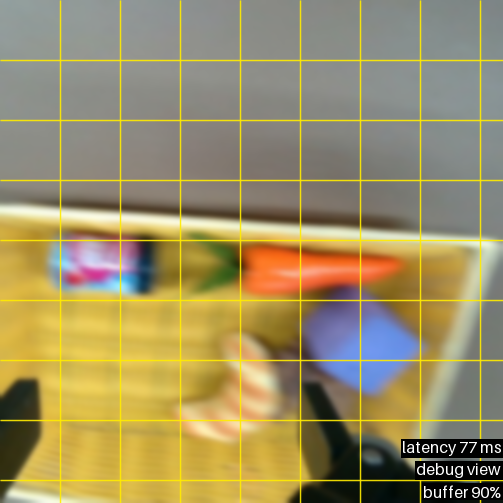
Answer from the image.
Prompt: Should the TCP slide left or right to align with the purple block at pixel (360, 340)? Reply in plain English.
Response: Measured against the claw, the purple block at pixel (360, 340) lies right.

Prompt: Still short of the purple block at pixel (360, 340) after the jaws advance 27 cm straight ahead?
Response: No.

